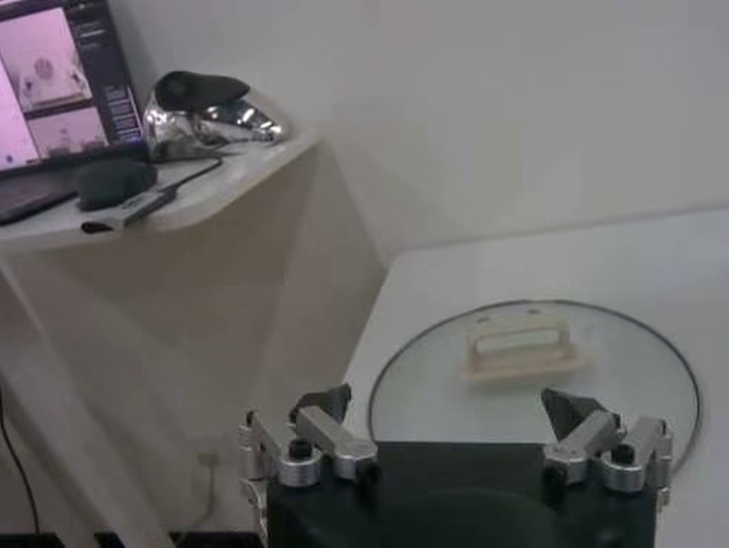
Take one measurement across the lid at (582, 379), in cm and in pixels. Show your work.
Actual size: about 28.4 cm
Endpoints: (388, 363), (698, 389)
Size in the image = sqrt((698 - 388)^2 + (389 - 363)^2) = 311 px
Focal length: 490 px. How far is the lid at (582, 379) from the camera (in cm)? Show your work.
Distance = focal length * actual size / size in the image = 490 * 28.4 / 311 = 44.7 cm
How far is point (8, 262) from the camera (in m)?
0.884
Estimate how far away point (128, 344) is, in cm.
94.4
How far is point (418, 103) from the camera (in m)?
0.671
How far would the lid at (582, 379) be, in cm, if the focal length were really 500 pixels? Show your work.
Distance = focal length * actual size / size in the image = 500 * 28.4 / 311 = 45.7 cm
